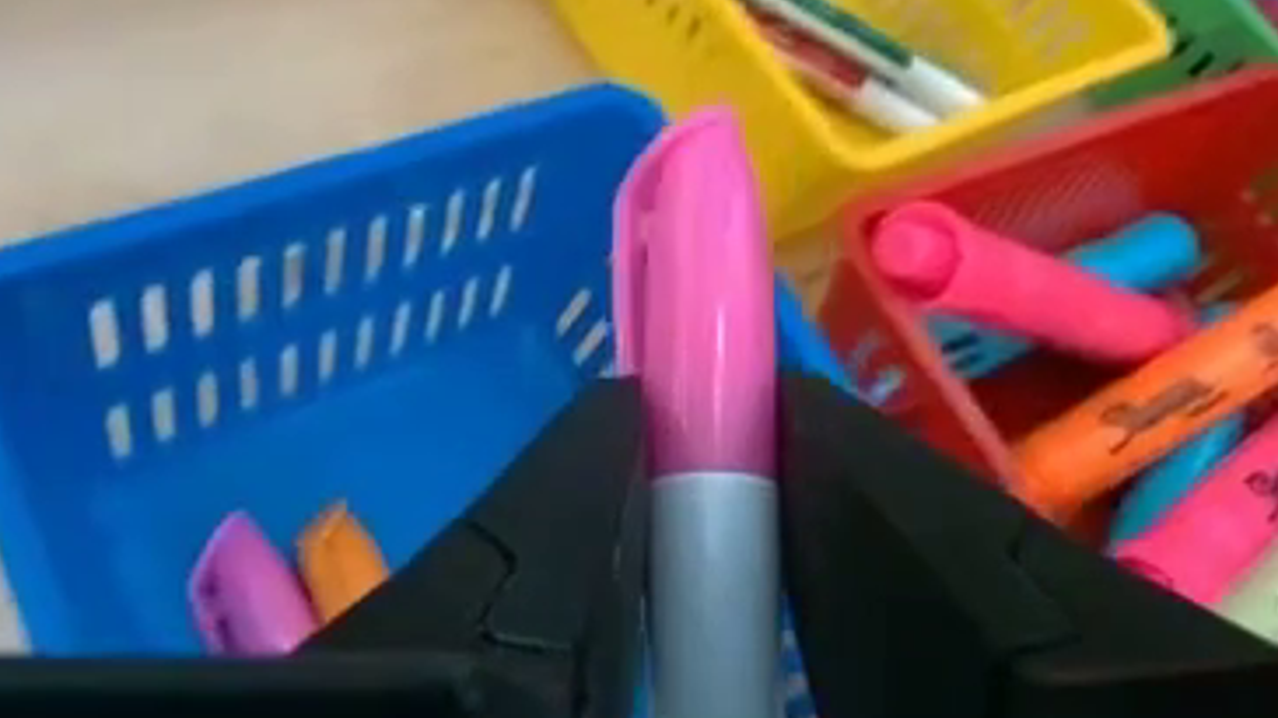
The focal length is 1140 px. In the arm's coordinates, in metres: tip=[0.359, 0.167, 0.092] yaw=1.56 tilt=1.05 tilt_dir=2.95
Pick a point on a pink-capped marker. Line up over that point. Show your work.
Pink-capped marker: at (698, 418)
Going straight down, the gripper lands at: (717, 432)
Error right in the picture: about -0.005 m
Error up in the picture: about -0.004 m
Picture right, in the arm's axes = (cos(yaw), sin(yaw)) = (cos(1.56), sin(1.56)) = (0.011, 1.000)
Picture up, in the arm's axes = (-sin(yaw), cos(yaw)) = (-1.000, 0.011)
Move = error right * picture right + error up * picture up = -0.005 * (0.011, 1.000) + (-0.004) * (-1.000, 0.011) = (0.004, -0.005) m
Target = tip + move = (0.359, 0.167) + (0.004, -0.005) = (0.363, 0.162) m
Length of the move = sqrt(0.004^2 + (-0.005)^2) = 0.006 m
Lined up already (within 0.02 m)? 0.006 < 0.02, so yes
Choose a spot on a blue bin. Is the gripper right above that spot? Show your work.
Blue bin: at (243, 351)
Going straight down, the gripper lands at: (717, 432)
Error right in the picture: about -0.049 m
Error up in the picture: about 0.043 m
Picture right, in the arm's axes = (cos(yaw), sin(yaw)) = (cos(1.56), sin(1.56)) = (0.011, 1.000)
Picture up, in the arm's axes = (-sin(yaw), cos(yaw)) = (-1.000, 0.011)
Move = error right * picture right + error up * picture up = -0.049 * (0.011, 1.000) + 0.043 * (-1.000, 0.011) = (-0.044, -0.049) m
Target = tip + move = (0.359, 0.167) + (-0.044, -0.049) = (0.315, 0.118) m
Length of the move = sqrt((-0.044)^2 + (-0.049)^2) = 0.066 m
Lined up (within 0.02 m)? 0.066 >= 0.02, so no
